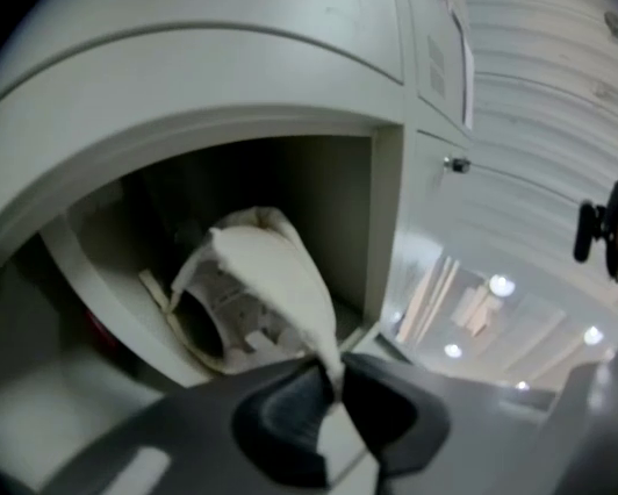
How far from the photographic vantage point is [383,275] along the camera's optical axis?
18.6 cm

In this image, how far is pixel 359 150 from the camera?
14.5 cm

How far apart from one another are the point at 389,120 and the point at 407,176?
0.055 meters

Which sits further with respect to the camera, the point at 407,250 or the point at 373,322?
the point at 373,322

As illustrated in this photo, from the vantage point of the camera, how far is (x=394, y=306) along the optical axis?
24.6cm

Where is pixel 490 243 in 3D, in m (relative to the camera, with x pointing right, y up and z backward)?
(1.387, 0.071, -0.925)

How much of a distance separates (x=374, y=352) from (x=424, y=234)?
194 mm

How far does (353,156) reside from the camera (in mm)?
153

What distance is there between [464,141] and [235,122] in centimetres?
46.4

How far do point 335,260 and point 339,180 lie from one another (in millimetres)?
118

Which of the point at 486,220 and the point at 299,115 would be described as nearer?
the point at 299,115

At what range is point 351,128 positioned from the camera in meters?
0.105

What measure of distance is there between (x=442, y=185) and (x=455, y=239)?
56.78 inches

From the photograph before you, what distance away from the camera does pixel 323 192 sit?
21.1 centimetres

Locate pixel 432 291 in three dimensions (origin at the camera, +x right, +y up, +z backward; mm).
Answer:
(2941, -1010, -3446)

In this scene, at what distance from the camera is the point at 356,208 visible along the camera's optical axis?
0.588ft

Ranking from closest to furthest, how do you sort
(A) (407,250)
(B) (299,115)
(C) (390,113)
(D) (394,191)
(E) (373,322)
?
(B) (299,115) → (C) (390,113) → (D) (394,191) → (A) (407,250) → (E) (373,322)

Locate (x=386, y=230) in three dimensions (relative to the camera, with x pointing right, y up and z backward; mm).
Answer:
(75, 18, -160)

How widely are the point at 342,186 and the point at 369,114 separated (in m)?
0.097

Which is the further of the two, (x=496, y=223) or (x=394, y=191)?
(x=496, y=223)

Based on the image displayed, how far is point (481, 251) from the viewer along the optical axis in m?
1.023

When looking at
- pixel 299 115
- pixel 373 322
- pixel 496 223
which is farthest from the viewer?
pixel 496 223

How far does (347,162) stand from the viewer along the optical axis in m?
0.161
